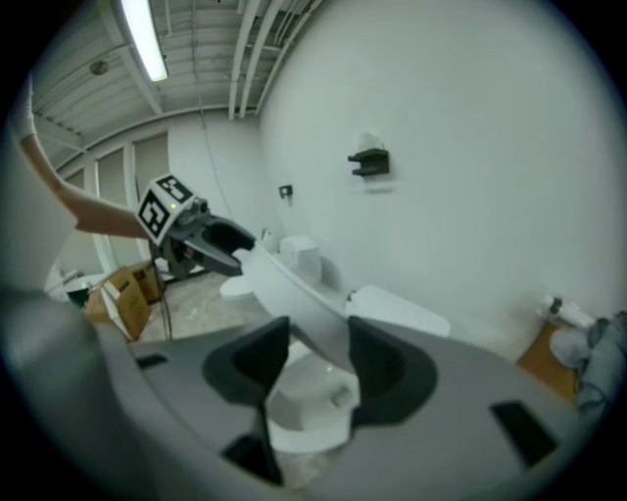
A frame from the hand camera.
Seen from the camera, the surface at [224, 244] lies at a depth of 261 millimetres.
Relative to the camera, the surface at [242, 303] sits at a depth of 855 millimetres.
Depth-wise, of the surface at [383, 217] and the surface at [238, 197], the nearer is the surface at [383, 217].
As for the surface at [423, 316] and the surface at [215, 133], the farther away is the surface at [215, 133].
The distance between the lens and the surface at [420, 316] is 451 millimetres.
